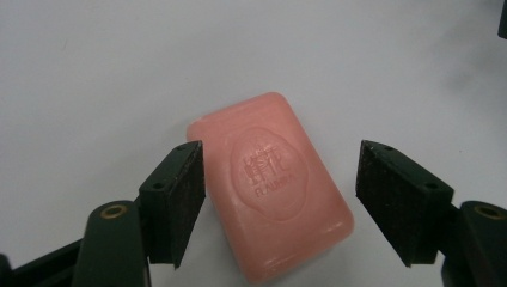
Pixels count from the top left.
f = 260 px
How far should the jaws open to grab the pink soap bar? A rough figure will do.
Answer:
5 centimeters
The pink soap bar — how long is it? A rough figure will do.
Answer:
7 centimeters
